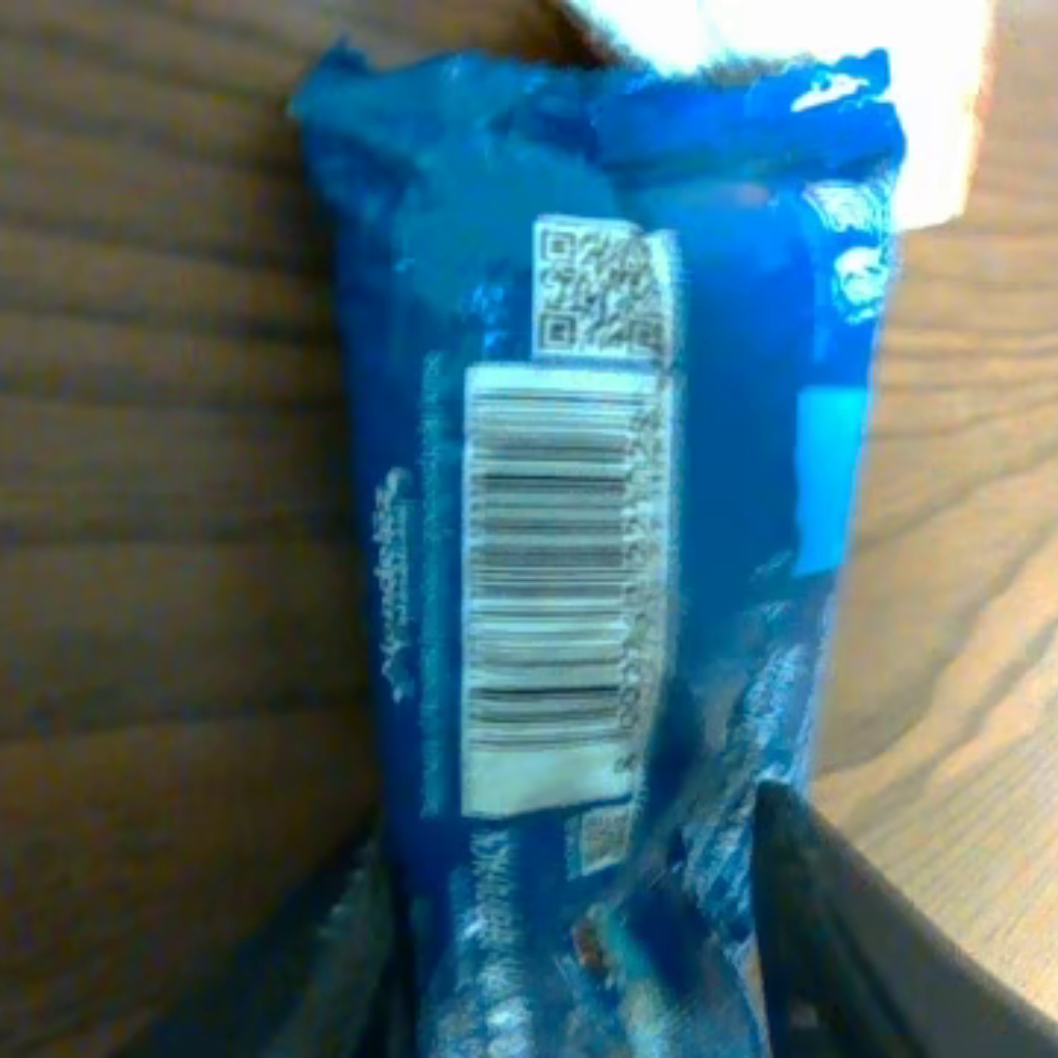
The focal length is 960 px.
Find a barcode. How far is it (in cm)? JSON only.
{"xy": [565, 424], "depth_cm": 7.6}
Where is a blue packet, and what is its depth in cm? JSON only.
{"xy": [618, 233], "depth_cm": 7.7}
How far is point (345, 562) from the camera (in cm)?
9.7
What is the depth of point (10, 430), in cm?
7.5
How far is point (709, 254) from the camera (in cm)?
8.1
